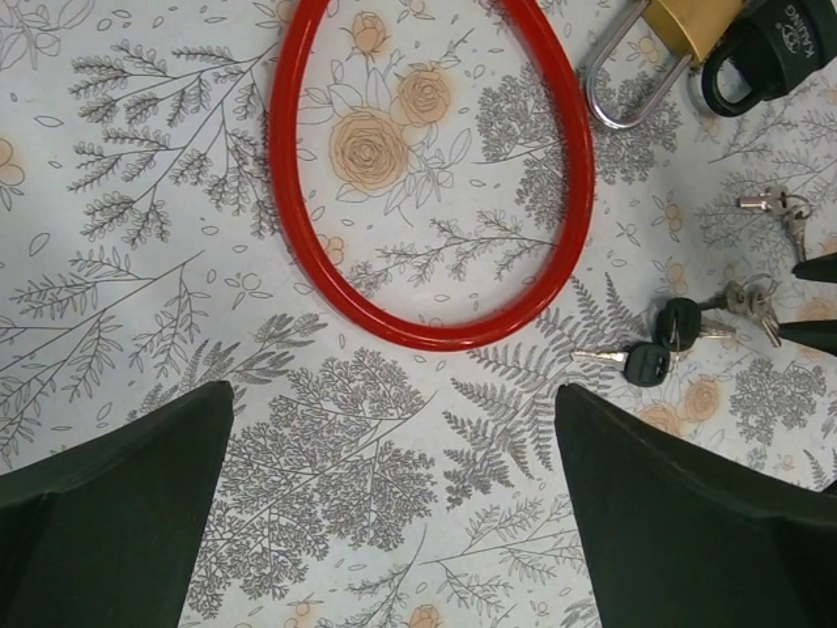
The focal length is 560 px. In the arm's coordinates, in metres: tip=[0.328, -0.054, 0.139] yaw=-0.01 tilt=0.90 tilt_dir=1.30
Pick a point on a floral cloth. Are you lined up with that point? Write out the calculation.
Floral cloth: pixel (73, 278)
Going straight down, the gripper lands at: (314, 356)
Error right in the picture ≈ -0.103 m
Error up in the picture ≈ 0.035 m
Picture right, in the arm's axes = (cos(yaw), sin(yaw)) = (cos(-0.01), sin(-0.01)) = (1.000, -0.010)
Picture up, in the arm's axes = (-sin(yaw), cos(yaw)) = (0.010, 1.000)
Move = error right × picture right + error up × picture up = -0.103 × (1.000, -0.010) + 0.035 × (0.010, 1.000) = (-0.103, 0.036) m
Goal = tip + move = (0.328, -0.054) + (-0.103, 0.036) = (0.225, -0.018) m
Distance to move = √((-0.103)² + 0.036²) = 0.109 m
Lined up (within 0.02 m)? 0.109 ≥ 0.02, so no
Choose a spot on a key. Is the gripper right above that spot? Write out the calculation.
Key: pixel (646, 360)
Going straight down, the gripper lands at: (314, 356)
Error right in the picture ≈ 0.191 m
Error up in the picture ≈ -0.005 m
Picture right, in the arm's axes = (cos(yaw), sin(yaw)) = (cos(-0.01), sin(-0.01)) = (1.000, -0.010)
Picture up, in the arm's axes = (-sin(yaw), cos(yaw)) = (0.010, 1.000)
Move = error right × picture right + error up × picture up = 0.191 × (1.000, -0.010) + (-0.005) × (0.010, 1.000) = (0.191, -0.007) m
Goal = tip + move = (0.328, -0.054) + (0.191, -0.007) = (0.519, -0.061) m
Distance to move = √(0.191² + (-0.007)²) = 0.191 m
Lined up (within 0.02 m)? 0.191 ≥ 0.02, so no
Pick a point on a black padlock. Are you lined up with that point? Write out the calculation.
Black padlock: pixel (781, 42)
Going straight down, the gripper lands at: (314, 356)
Error right in the picture ≈ 0.258 m
Error up in the picture ≈ 0.176 m
Picture right, in the arm's axes = (cos(yaw), sin(yaw)) = (cos(-0.01), sin(-0.01)) = (1.000, -0.010)
Picture up, in the arm's axes = (-sin(yaw), cos(yaw)) = (0.010, 1.000)
Move = error right × picture right + error up × picture up = 0.258 × (1.000, -0.010) + 0.176 × (0.010, 1.000) = (0.260, 0.173) m
Goal = tip + move = (0.328, -0.054) + (0.260, 0.173) = (0.588, 0.119) m
Distance to move = √(0.260² + 0.173²) = 0.312 m
Lined up (within 0.02 m)? 0.312 ≥ 0.02, so no
